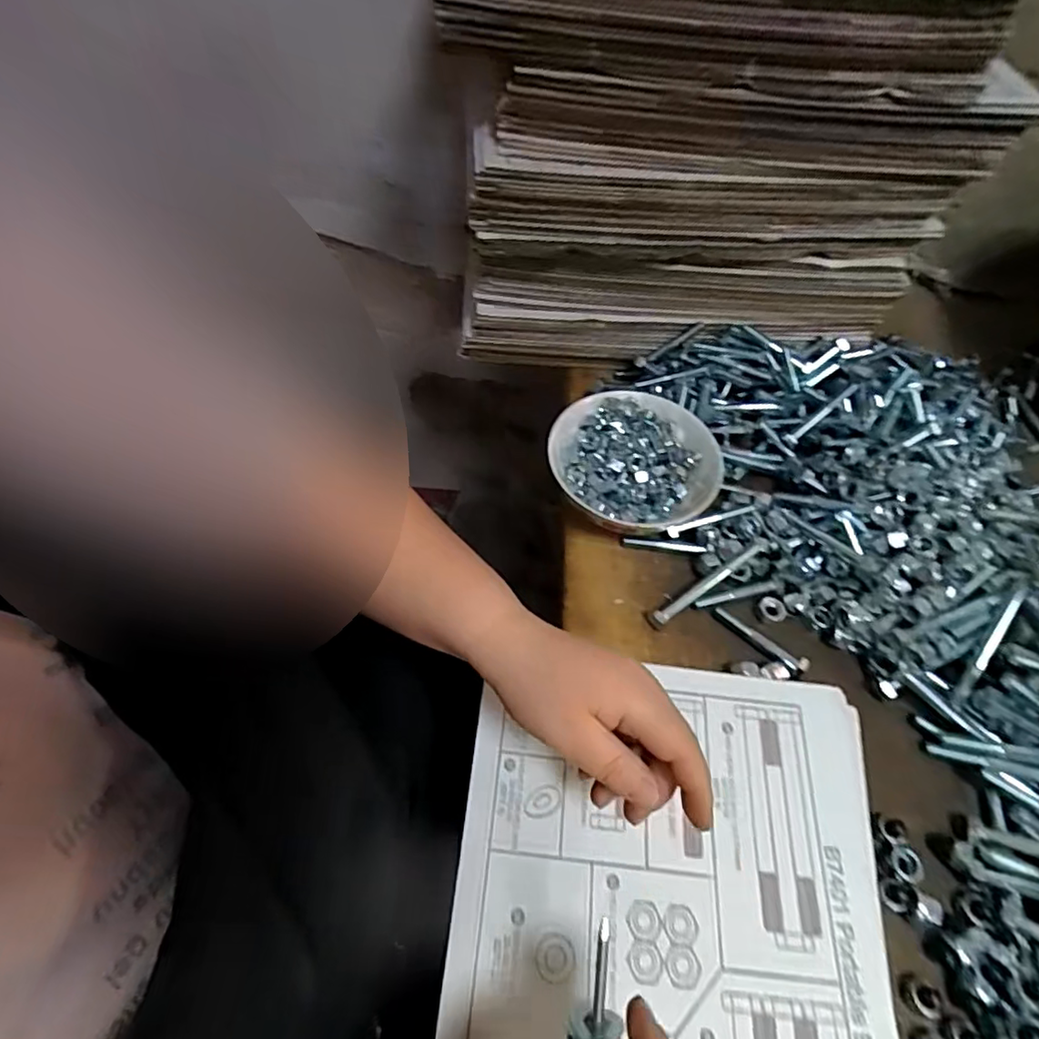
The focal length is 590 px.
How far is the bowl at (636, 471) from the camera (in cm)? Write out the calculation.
Edges: (548, 462), (723, 462)
True size ≈ 14.3 cm
Size in pixels = 723 - 548 = 175 px
Distance from the camera = focal length × true size / size in pixels = 590 × 14.3 / 175 = 48.2 cm
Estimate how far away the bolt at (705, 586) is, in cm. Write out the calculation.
Edges: (650, 624), (767, 543)
True size ≈ 10.8 cm
Size in pixels = √((767 - 650)² + (624 - 543)²) = 142 px
Distance from the camera = focal length × true size / size in pixels = 590 × 10.8 / 142 = 44.9 cm
